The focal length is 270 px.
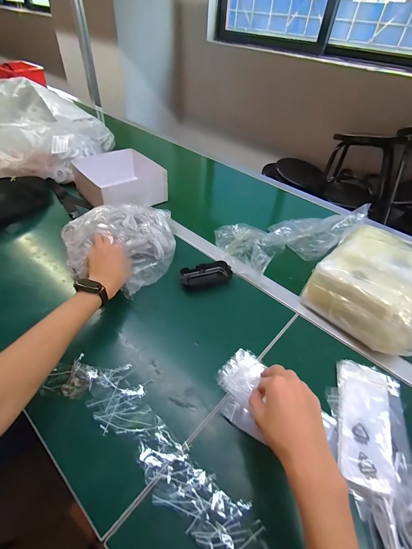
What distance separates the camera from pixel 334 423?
400 millimetres

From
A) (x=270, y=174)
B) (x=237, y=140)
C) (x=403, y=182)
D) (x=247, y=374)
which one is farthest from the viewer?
(x=237, y=140)

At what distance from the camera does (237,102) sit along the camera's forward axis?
6.781 ft

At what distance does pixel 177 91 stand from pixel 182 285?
209.0 centimetres

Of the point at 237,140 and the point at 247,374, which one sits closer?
the point at 247,374

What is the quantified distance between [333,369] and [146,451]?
12.57 inches

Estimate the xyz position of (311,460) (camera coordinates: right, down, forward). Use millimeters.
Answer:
(107, 188, 275)

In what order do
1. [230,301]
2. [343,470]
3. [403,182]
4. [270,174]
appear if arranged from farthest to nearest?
[270,174] → [403,182] → [230,301] → [343,470]

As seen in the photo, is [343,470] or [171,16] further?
[171,16]

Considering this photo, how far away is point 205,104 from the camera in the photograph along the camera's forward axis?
2117 mm

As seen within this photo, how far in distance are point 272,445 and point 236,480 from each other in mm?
92

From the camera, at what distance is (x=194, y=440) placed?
0.376 m

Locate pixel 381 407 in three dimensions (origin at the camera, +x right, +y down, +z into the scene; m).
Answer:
(0.264, 0.200, 0.409)

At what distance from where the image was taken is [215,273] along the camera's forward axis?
0.606 meters

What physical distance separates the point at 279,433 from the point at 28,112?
4.804 ft

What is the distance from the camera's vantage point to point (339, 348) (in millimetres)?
490

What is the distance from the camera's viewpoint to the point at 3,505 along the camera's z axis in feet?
2.888

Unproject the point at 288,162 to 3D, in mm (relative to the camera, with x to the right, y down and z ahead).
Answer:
(469, -641, 1551)

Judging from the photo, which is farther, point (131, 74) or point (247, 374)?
point (131, 74)

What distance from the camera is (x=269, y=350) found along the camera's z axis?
487 millimetres

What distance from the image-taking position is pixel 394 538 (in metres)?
0.301

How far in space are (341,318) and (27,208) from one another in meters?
0.810

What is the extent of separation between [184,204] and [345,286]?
223.4 centimetres
